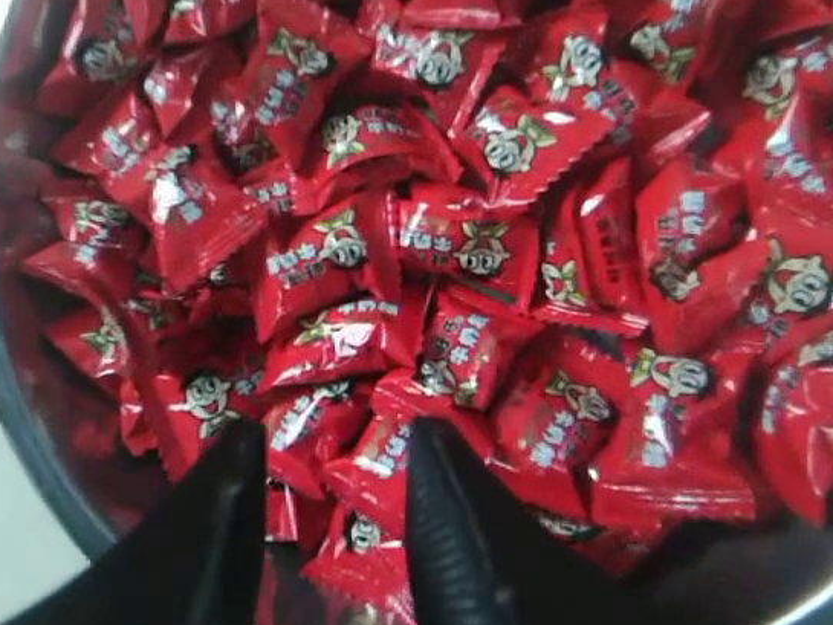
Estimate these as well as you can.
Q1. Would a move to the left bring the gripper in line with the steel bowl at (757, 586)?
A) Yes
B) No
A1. B

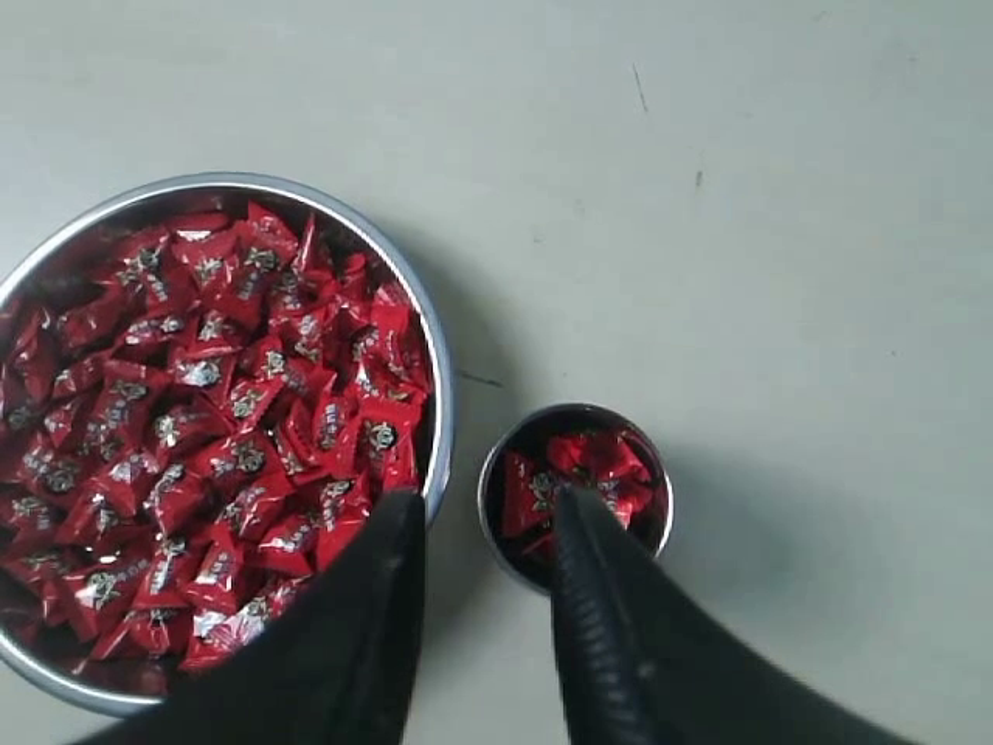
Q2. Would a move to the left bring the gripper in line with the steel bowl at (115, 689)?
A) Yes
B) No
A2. A

